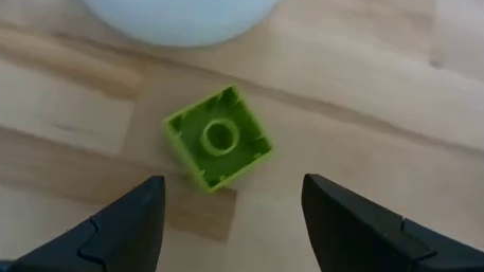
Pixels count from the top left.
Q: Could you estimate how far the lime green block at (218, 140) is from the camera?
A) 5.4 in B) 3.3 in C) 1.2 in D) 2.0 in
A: A) 5.4 in
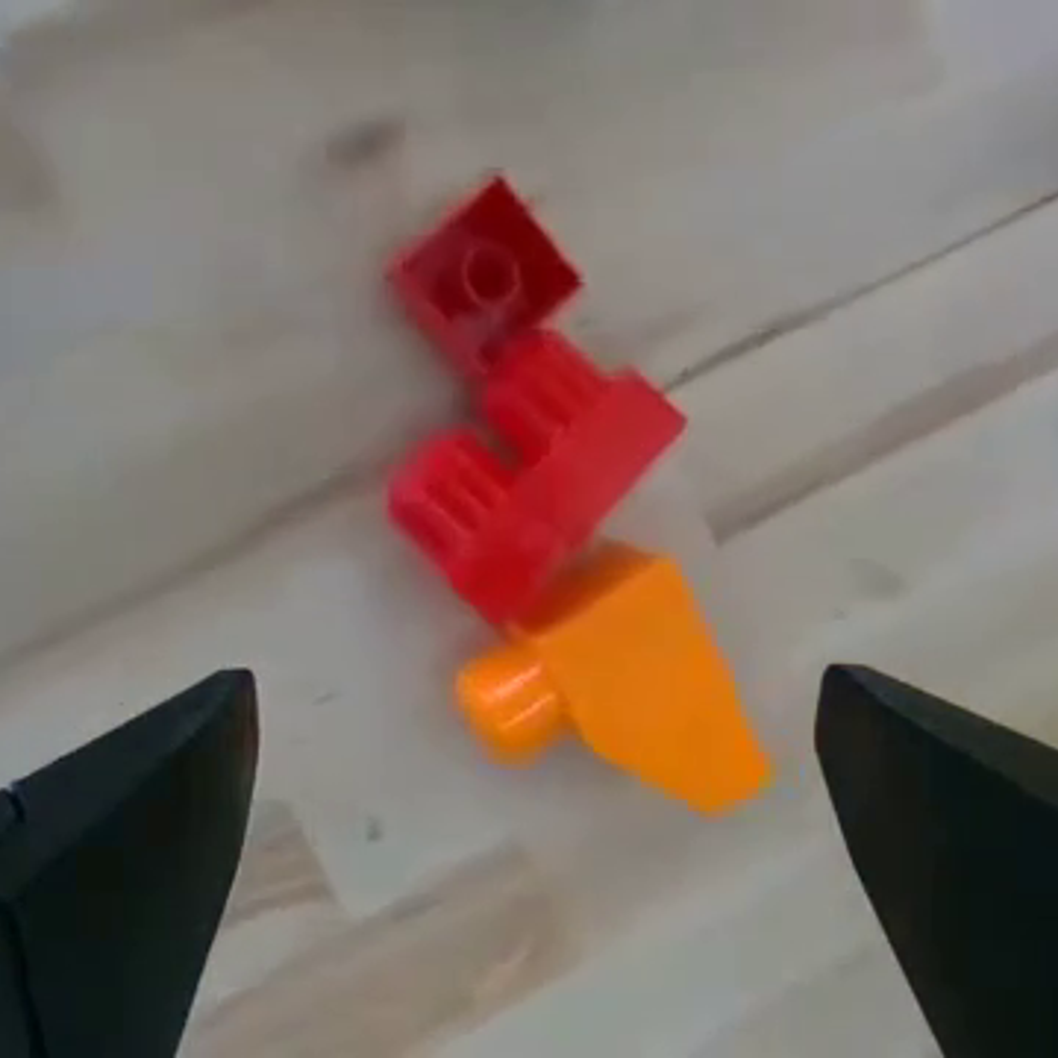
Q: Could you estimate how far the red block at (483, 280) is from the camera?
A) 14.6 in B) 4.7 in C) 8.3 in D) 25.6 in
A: C) 8.3 in
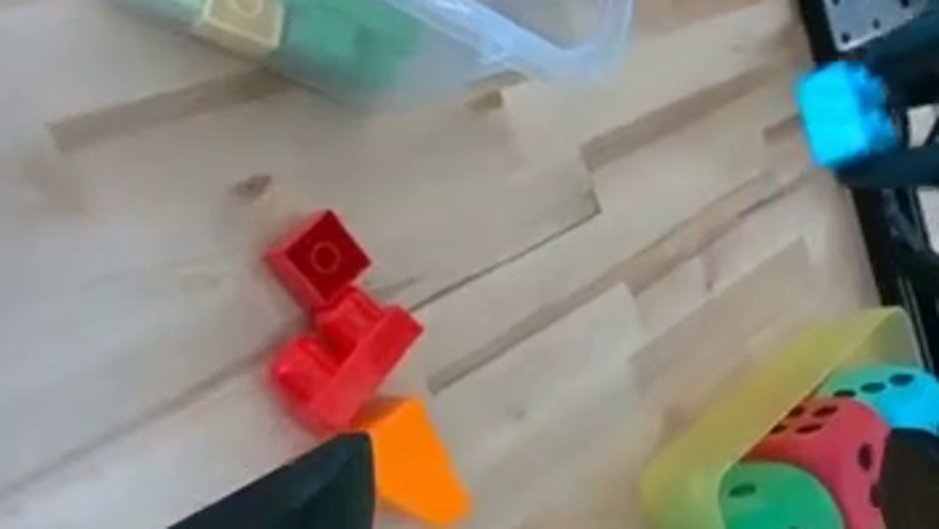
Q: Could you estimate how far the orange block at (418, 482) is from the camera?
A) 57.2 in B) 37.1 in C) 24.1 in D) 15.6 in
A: D) 15.6 in
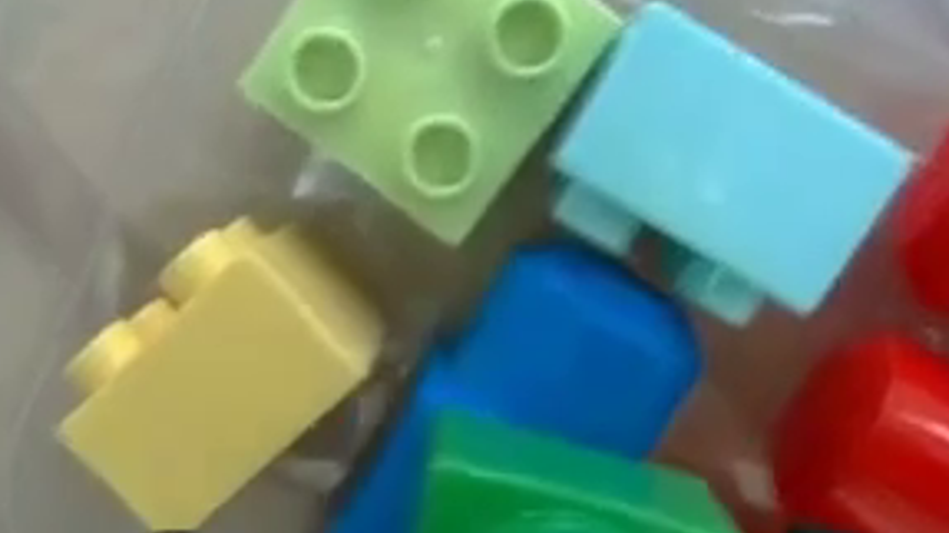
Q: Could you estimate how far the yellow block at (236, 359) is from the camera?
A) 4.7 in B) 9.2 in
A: A) 4.7 in
